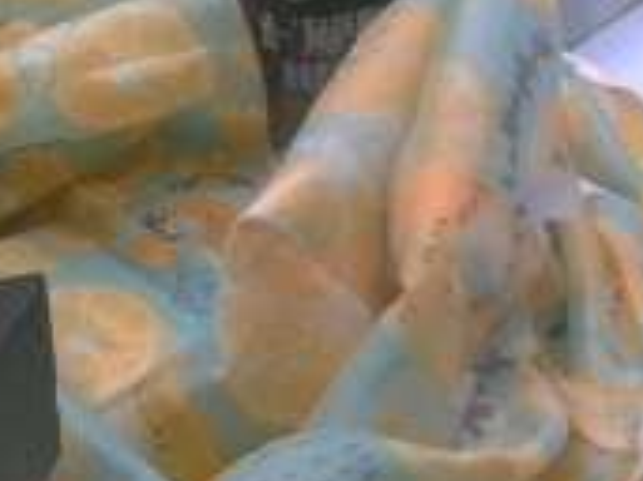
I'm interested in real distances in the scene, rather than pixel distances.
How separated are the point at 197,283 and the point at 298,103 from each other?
0.210 ft

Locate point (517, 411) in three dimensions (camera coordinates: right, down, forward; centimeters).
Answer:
(2.9, 2.5, 12.1)

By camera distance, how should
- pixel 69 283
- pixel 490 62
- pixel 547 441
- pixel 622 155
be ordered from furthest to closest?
pixel 69 283 > pixel 622 155 > pixel 490 62 > pixel 547 441

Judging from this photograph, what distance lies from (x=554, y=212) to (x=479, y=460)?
53 mm

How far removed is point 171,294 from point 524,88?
0.130 meters

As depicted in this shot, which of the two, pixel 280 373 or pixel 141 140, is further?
pixel 141 140

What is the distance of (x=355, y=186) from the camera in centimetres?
12.9

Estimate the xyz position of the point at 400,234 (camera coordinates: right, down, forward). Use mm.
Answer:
(12, -1, 123)

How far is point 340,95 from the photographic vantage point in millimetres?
144

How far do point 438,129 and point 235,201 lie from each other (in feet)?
0.471

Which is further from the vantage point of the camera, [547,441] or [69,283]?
[69,283]

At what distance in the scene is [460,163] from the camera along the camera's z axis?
0.414 ft

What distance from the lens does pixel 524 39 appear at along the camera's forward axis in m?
0.146

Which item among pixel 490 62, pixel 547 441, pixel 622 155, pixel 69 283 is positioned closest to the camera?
pixel 547 441

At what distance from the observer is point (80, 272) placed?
0.242 m

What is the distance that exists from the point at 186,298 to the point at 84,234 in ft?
0.150

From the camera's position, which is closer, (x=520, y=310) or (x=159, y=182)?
(x=520, y=310)

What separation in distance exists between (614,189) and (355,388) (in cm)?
10.8

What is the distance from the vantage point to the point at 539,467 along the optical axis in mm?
114

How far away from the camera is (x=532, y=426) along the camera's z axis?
0.390 ft

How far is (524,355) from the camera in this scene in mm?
131

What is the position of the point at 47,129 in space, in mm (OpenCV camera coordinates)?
(-83, -33, 247)

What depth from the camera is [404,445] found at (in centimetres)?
10.7
